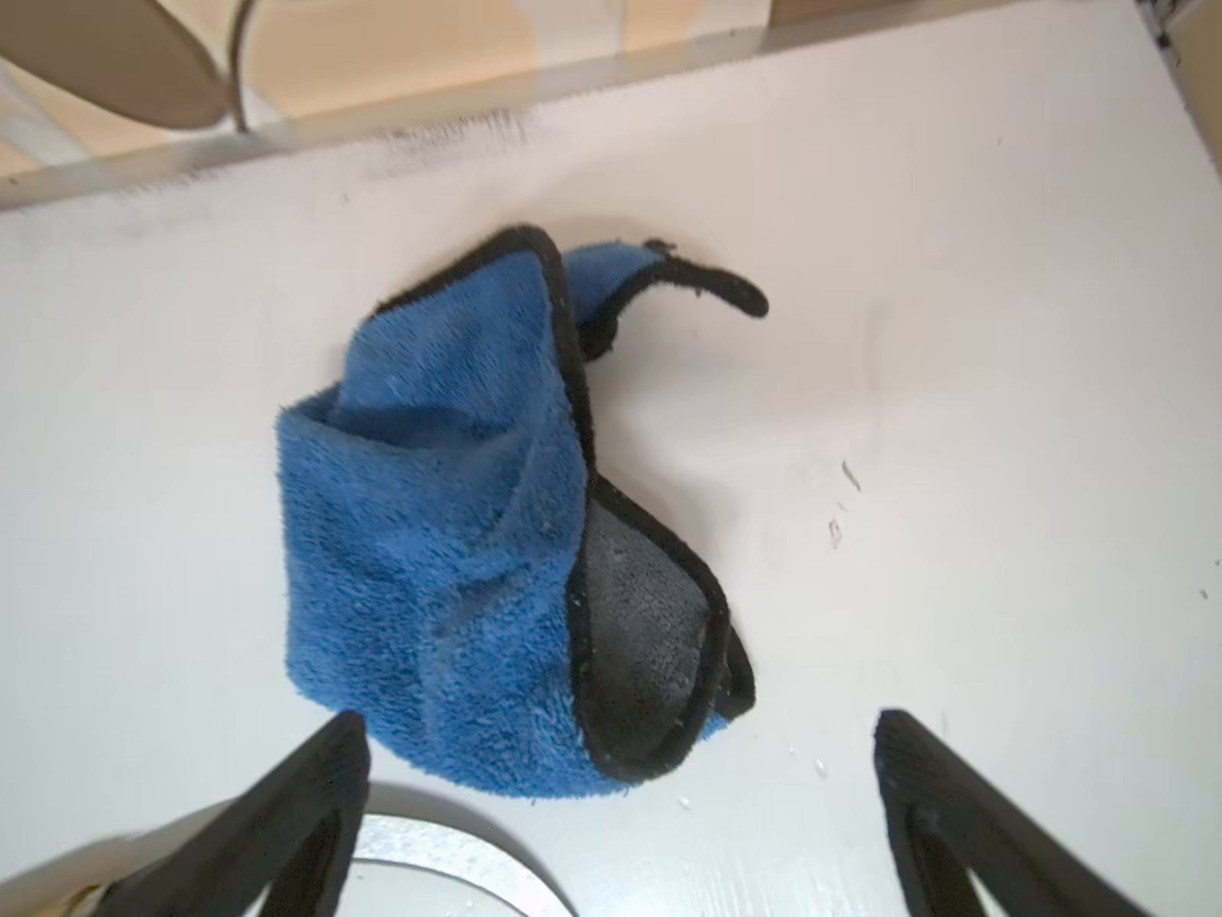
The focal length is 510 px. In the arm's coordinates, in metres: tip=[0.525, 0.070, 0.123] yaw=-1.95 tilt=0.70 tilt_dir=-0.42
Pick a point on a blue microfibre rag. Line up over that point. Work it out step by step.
Blue microfibre rag: at (429, 555)
Going straight down, the gripper lands at: (609, 654)
Gap right in the picture ≈ -0.057 m
Gap up in the picture ≈ 0.034 m
Picture right, in the arm's axes = (cos(yaw), sin(yaw)) = (cos(-1.95), sin(-1.95)) = (-0.370, -0.929)
Picture up, in the arm's axes = (-sin(yaw), cos(yaw)) = (0.929, -0.370)
Move = gap right · picture right + gap up · picture up = -0.057 · (-0.370, -0.929) + 0.034 · (0.929, -0.370) = (0.053, 0.040) m
New position = tip + move = (0.525, 0.070) + (0.053, 0.040) = (0.578, 0.110) m
Length of the move = √(0.053² + 0.040²) = 0.066 m
Lined up to begin with (within 0.02 m)? 0.066 ≥ 0.02, so no
